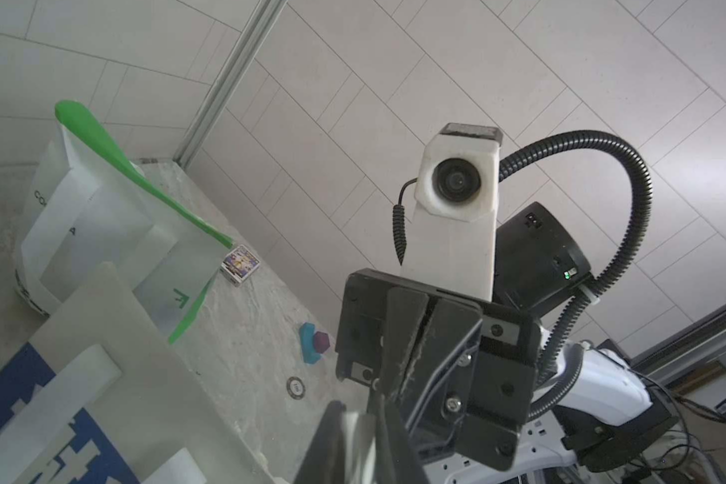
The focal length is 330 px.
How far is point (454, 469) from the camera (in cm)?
45.3
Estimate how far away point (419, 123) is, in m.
0.68
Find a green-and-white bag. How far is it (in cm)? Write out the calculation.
Position in the image: (97, 215)
Edge pixels: (27, 197), (222, 259)
Size in the image = √((222 − 27)² + (259 − 197)²) = 205 px
Physical size ≈ 20.7 cm
Depth = focal length × physical size / size in the image = 330 × 20.7 / 205 = 33.3 cm
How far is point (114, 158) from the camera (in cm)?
30.7
